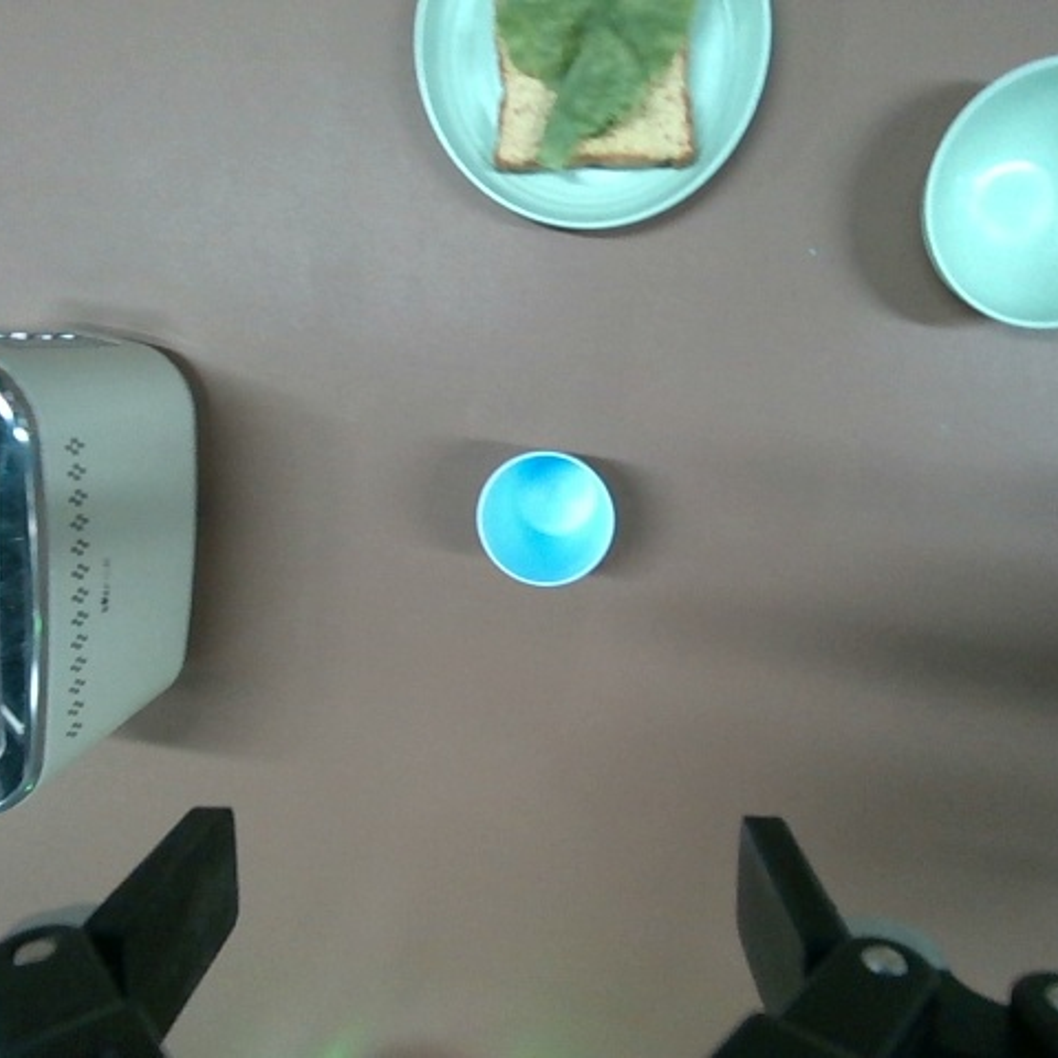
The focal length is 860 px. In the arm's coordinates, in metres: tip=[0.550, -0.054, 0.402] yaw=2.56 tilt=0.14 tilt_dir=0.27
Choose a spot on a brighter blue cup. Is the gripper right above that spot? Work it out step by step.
Brighter blue cup: pixel (545, 516)
Where the gripper would land: (582, 517)
Gap right in the image ≈ -0.024 m
Gap up in the image ≈ 0.000 m
Image right, in the arm's axes = (cos(yaw), sin(yaw)) = (cos(2.56), sin(2.56)) = (-0.836, 0.549)
Image up, in the arm's axes = (-sin(yaw), cos(yaw)) = (-0.549, -0.836)
Move = gap right × image right + gap up × image up = -0.024 × (-0.836, 0.549) + 0.000 × (-0.549, -0.836) = (0.020, -0.013) m
Goal = tip + move = (0.550, -0.054) + (0.020, -0.013) = (0.570, -0.067) m
Distance to move = √(0.020² + (-0.013)²) = 0.024 m
Lined up (within 0.02 m)? 0.024 ≥ 0.02, so no
